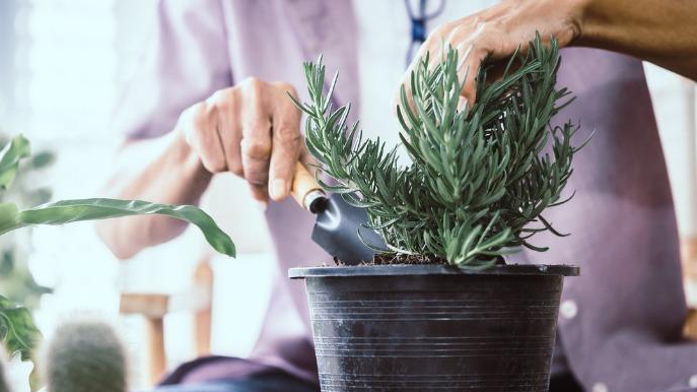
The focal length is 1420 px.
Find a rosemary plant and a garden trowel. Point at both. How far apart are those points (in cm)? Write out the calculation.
Rosemary plant: at (452, 159), depth ≈ 105.7 cm
Garden trowel: at (335, 220), depth ≈ 131.5 cm
Difference across the image ≈ 9.1 cm
Depth difference = 131.5 - 105.7 = 25.8 cm
Straight-line distance = sqrt(difference across the image^2 + depth difference^2) = sqrt(9.1^2 + 25.8^2) = 27.4 cm
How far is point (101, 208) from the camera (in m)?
1.121
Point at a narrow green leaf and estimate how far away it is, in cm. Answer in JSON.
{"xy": [123, 210], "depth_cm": 112.8}
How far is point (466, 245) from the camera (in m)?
1.052
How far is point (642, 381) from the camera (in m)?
1.677
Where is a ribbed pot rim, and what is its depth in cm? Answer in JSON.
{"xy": [428, 271], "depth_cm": 108.2}
